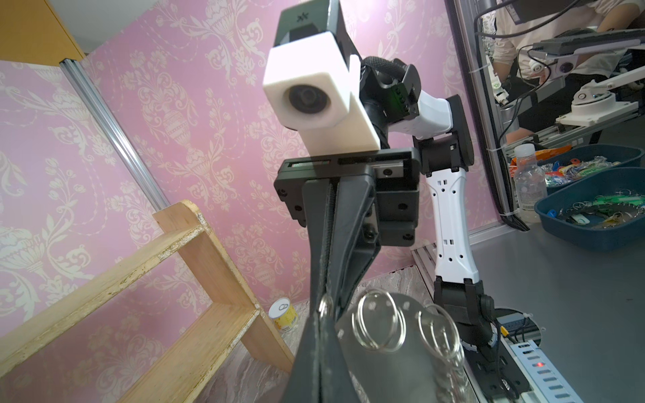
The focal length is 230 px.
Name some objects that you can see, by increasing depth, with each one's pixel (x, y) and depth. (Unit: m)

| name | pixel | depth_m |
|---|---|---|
| wooden shelf | [179, 375] | 0.427 |
| clear plastic bottle | [529, 179] | 0.612 |
| yellow tin can | [284, 316] | 0.700 |

